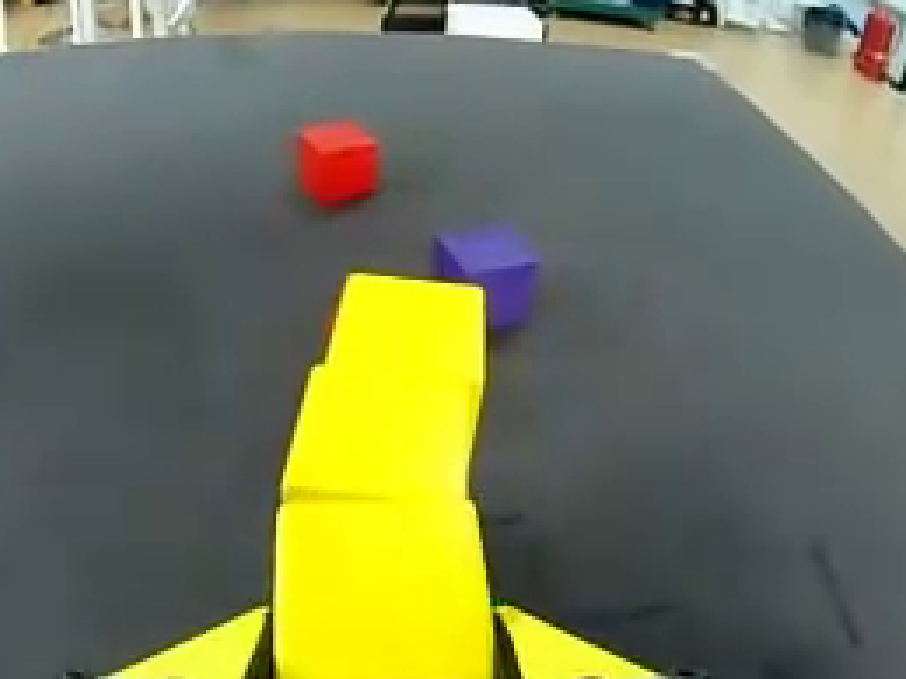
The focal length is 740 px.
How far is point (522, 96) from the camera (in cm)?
49.3
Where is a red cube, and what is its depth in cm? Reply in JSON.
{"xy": [337, 155], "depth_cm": 34.9}
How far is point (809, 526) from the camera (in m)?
0.222
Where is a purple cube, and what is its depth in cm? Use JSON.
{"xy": [494, 253], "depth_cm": 28.3}
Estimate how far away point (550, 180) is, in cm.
39.6
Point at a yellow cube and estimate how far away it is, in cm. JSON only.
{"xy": [383, 645], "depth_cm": 9.2}
